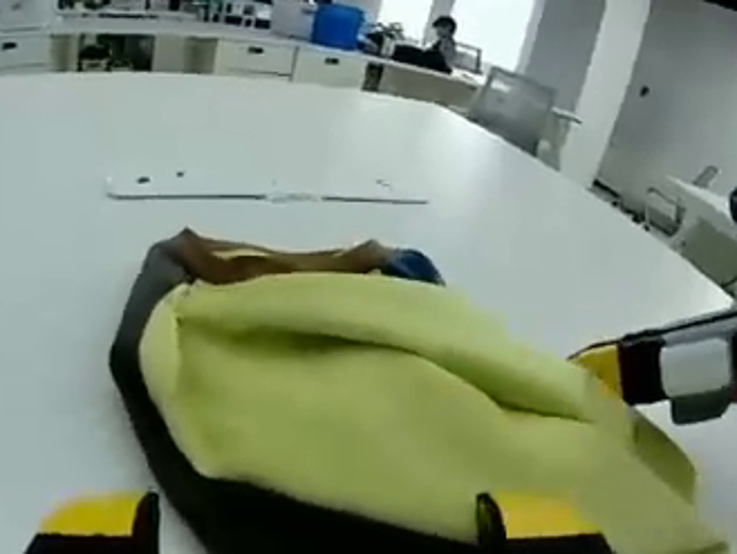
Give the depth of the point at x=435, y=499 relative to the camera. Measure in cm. 12.5 centimetres.
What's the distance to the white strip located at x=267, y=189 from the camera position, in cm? 38.4 centimetres.
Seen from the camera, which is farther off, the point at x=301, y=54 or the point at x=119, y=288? The point at x=301, y=54.
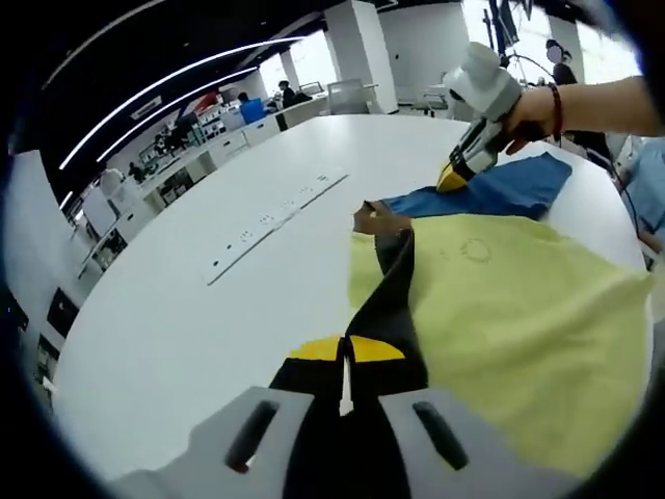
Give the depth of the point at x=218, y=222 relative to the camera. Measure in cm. 37.1 centimetres.
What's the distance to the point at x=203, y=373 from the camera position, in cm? 15.9 centimetres.
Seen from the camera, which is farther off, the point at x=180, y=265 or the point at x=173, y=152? The point at x=173, y=152.
